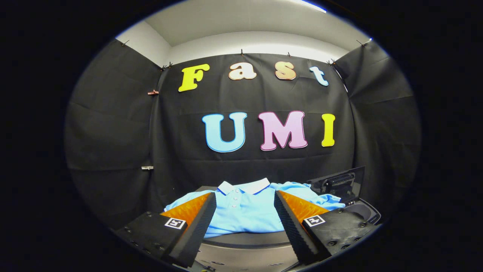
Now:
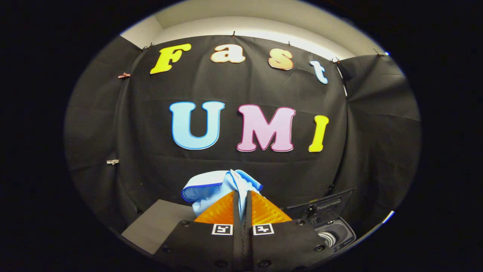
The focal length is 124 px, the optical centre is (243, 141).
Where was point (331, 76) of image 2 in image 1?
[331, 77]
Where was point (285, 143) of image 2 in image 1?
[300, 141]
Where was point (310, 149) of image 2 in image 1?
[323, 144]
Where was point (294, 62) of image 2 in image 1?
[297, 71]
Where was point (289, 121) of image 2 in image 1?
[300, 121]
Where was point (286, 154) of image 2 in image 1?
[302, 150]
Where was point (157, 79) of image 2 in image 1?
[186, 96]
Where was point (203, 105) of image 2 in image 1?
[230, 116]
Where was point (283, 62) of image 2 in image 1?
[288, 73]
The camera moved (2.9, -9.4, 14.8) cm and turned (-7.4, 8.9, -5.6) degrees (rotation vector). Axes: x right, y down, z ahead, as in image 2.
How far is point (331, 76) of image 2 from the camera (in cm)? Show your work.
In image 1: (331, 77)
Lens distortion: too large to triangulate
Estimated depth ≈ 74.1 cm
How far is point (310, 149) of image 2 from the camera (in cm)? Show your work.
In image 1: (323, 144)
Lens distortion: too large to triangulate
Estimated depth ≈ 75.8 cm
